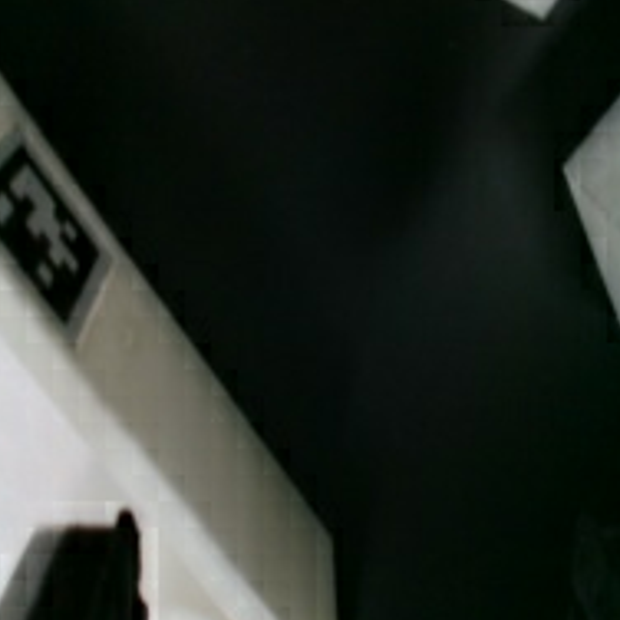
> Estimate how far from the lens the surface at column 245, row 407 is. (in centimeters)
About 13.6 centimeters.
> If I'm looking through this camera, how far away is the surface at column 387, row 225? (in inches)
About 5.0 inches.
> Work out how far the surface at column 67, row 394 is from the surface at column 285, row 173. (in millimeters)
About 53 millimeters.
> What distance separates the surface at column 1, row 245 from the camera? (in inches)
About 4.0 inches.
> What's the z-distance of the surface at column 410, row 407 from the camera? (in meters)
About 0.138 meters.
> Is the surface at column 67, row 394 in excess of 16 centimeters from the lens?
Nope.
